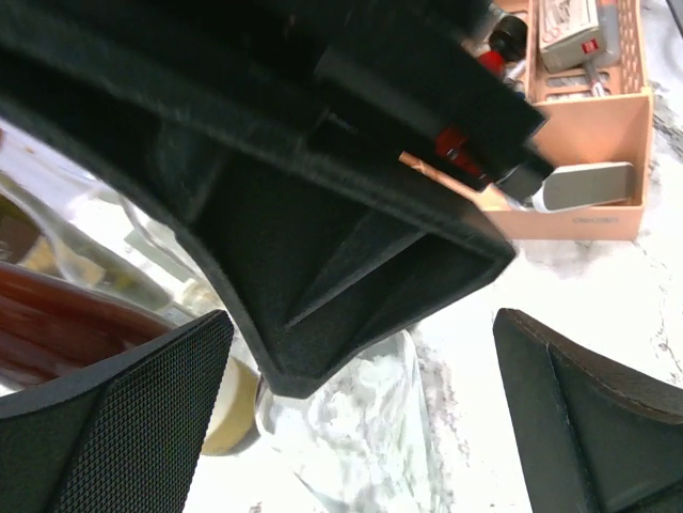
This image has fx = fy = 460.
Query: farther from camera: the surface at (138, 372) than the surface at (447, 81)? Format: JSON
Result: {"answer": true}
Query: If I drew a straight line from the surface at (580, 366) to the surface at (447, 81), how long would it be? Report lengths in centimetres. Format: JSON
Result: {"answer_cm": 6.4}
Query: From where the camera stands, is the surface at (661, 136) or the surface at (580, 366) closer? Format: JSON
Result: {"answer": "surface at (580, 366)"}
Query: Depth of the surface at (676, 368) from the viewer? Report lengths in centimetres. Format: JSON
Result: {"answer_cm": 28.5}
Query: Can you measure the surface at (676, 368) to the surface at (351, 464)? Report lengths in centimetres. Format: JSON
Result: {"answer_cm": 22.8}
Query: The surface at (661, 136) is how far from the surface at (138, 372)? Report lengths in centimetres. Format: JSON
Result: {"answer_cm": 44.2}
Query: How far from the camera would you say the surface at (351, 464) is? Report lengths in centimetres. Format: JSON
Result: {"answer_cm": 31.5}
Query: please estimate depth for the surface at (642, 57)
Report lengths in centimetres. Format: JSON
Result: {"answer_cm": 35.2}
